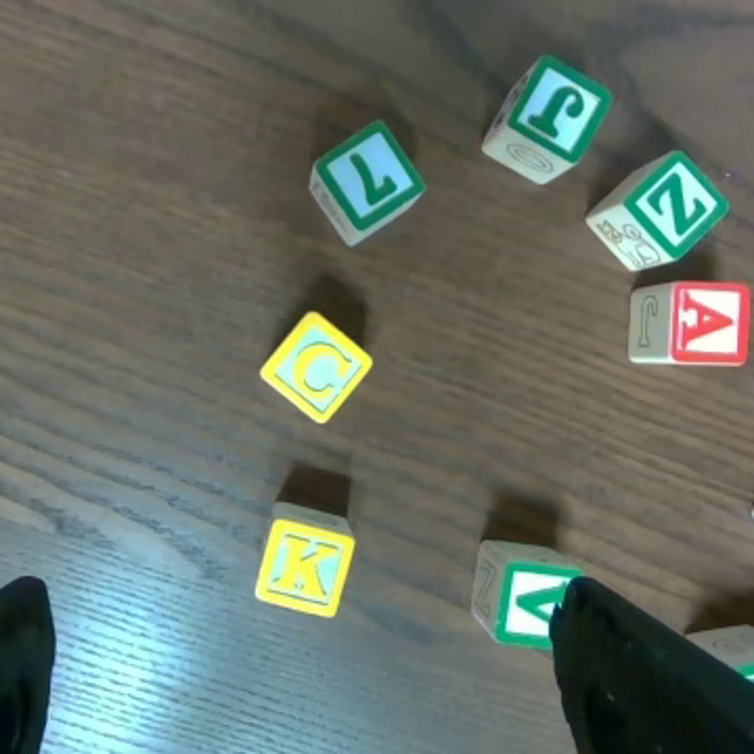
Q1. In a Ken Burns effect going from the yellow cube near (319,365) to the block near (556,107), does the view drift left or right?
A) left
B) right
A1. B

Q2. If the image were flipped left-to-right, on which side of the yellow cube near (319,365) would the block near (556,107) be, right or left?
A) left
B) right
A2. A

